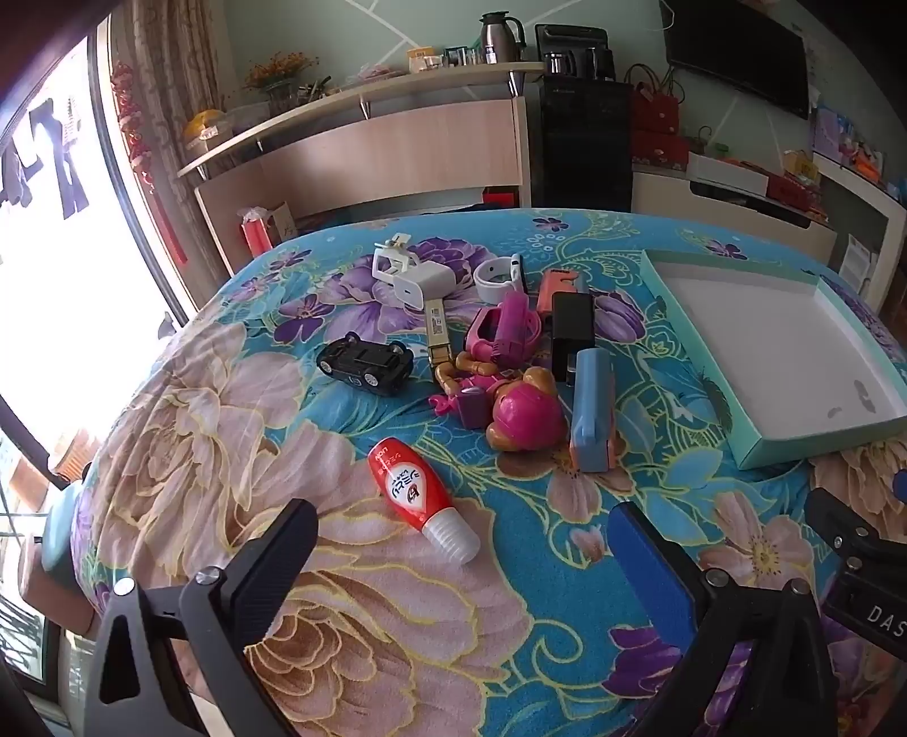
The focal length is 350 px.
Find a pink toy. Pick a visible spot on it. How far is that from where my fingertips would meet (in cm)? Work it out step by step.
Where the fingertips would meet: at (459, 490), depth ≈ 13.1 cm
Pink toy: at (527, 413), depth ≈ 16.7 cm
Forward = object depth − fingertip depth = 16.7 − 13.1 = 3.6 cm
Right of the fingertips ≈ 3.3 cm
Down from the fingertips ≈ -2.8 cm
Total distance = √(forward² + right² + down²) = √(3.6² + 3.3² + (-2.8)²) = 5.6 cm
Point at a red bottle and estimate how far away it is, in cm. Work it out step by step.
Pixel: (411, 485)
Edges: (402, 518), (443, 486)
Apparent size = √((443 − 402)² + (518 − 486)²) = 52 px
True size ≈ 2.5 cm
Depth = focal length × true size ÷ apparent size = 350 × 2.5 ÷ 52 = 16.8 cm
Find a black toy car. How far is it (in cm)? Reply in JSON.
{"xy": [373, 367], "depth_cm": 21.7}
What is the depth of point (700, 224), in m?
0.38
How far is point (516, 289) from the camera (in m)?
0.28
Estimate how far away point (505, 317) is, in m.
0.23
